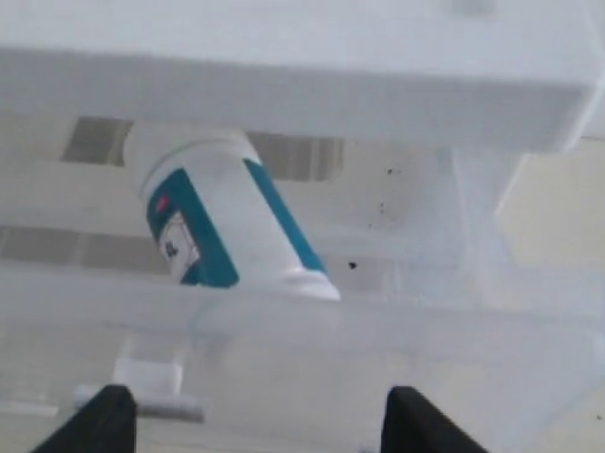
Query: How far must you still advance to be level with the white bottle at (227, 213)?
A: 3.0 inches B: 1.2 inches C: 4.8 inches D: 1.9 inches
Result: A
Query: Align with the white bottle at (227, 213): left or right?
A: right B: left
Result: B
Query: In the wrist cam view, is the white bottle at (227, 213) up or down from where the gripper points, and by how much?
A: down by 0.9 inches B: up by 0.9 inches
Result: B
